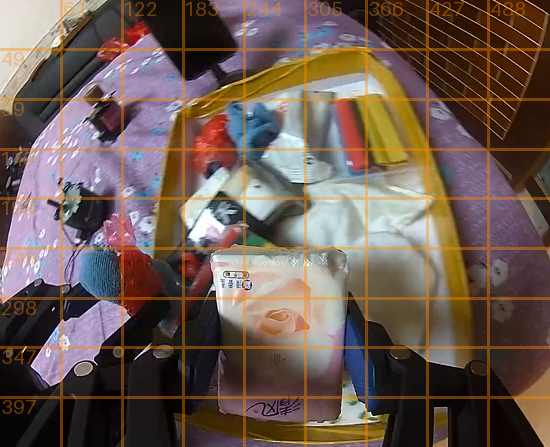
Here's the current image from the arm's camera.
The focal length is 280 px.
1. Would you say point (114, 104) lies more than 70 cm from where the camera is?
No
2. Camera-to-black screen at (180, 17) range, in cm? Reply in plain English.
24.0 cm or so.
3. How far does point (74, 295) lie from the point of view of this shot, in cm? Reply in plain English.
Depth: 14.3 cm.
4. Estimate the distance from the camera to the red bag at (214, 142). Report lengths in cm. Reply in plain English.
Its depth is about 26.4 cm.
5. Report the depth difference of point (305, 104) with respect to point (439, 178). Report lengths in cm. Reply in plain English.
About 8.4 cm further away.
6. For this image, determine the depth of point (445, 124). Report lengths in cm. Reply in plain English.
It's 21.4 cm away.
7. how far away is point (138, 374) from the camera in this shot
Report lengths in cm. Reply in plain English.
Roughly 6.2 cm from the viewpoint.
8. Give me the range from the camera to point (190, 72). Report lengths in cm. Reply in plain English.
Roughly 28.5 cm from the viewpoint.
